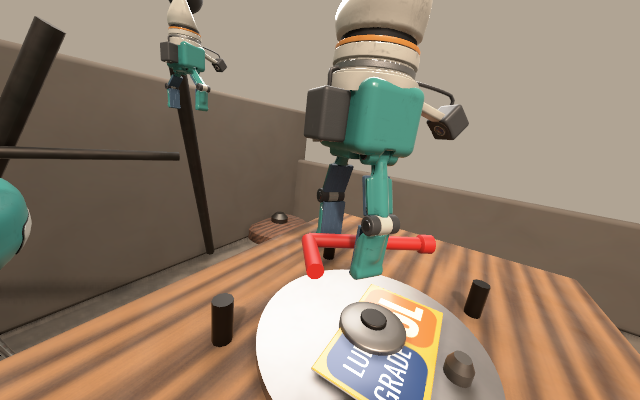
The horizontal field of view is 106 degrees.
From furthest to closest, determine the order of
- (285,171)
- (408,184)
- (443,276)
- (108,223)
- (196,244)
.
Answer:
(285,171) > (408,184) > (196,244) > (108,223) > (443,276)

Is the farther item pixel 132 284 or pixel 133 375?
pixel 132 284

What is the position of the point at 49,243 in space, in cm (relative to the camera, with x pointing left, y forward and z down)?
(123.7, 111.2, 19.9)

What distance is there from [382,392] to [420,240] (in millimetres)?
140

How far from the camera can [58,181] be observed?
1090mm

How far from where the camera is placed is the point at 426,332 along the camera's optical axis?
284 millimetres

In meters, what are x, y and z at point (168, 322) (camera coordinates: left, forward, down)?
(0.172, 0.277, 0.139)

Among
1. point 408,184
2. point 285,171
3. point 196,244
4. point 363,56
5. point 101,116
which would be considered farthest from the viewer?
point 285,171

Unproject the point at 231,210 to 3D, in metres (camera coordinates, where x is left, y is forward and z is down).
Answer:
(0.725, 1.991, 0.086)

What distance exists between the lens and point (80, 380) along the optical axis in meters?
0.21

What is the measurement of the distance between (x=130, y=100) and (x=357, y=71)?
1534 millimetres

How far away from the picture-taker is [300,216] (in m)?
2.74

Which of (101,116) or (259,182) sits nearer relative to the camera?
(101,116)

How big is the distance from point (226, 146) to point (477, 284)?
1803mm

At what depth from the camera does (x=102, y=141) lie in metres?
1.19

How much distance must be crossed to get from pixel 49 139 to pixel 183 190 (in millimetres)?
648

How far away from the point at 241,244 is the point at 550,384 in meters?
2.08

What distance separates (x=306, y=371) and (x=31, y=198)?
1.47 m

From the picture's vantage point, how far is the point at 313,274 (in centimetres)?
18.5

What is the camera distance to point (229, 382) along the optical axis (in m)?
0.22

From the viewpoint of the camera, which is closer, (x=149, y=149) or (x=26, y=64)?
(x=26, y=64)

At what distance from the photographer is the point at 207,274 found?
1.216ft

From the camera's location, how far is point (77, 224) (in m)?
1.18
